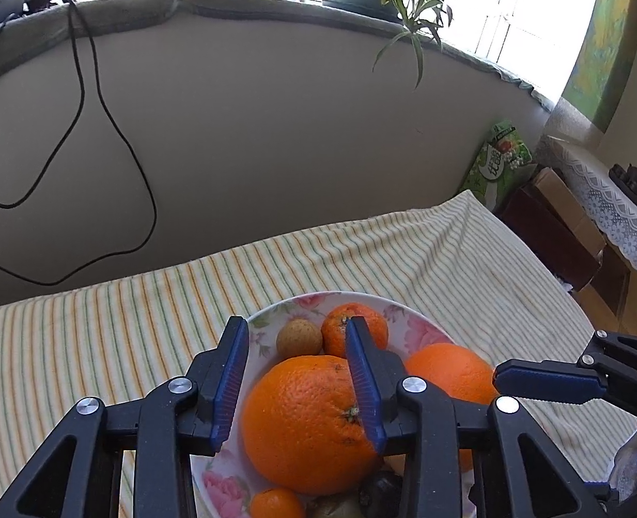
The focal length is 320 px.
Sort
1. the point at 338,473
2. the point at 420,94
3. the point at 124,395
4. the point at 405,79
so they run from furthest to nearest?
the point at 420,94 > the point at 405,79 > the point at 124,395 > the point at 338,473

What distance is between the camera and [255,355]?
17.2cm

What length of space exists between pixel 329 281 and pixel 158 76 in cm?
27.4

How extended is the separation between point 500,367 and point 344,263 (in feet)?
0.55

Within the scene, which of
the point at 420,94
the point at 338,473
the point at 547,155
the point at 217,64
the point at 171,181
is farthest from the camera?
the point at 547,155

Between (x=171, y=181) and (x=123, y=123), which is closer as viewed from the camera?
(x=123, y=123)

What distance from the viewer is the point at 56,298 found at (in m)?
0.17

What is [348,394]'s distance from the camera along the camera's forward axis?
0.13 meters

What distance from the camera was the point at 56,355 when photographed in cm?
14.8

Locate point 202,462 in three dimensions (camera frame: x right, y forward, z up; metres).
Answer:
(-0.051, 0.117, -0.095)

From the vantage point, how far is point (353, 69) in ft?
1.26

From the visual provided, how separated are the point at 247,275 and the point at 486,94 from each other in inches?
25.91

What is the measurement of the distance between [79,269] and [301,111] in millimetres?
390

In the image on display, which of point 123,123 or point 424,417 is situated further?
point 123,123

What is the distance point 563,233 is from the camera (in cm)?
59.1

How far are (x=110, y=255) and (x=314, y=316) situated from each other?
13.72 inches

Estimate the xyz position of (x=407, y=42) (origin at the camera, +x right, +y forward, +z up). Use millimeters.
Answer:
(141, 385, 324)

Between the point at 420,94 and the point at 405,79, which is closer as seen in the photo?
the point at 405,79

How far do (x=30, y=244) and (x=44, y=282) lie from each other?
7.0cm

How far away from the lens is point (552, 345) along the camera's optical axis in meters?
0.25

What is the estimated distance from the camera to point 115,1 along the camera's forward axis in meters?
0.18

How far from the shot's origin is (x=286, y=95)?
0.37m

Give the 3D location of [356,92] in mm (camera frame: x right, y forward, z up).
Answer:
(58, 415, 242)
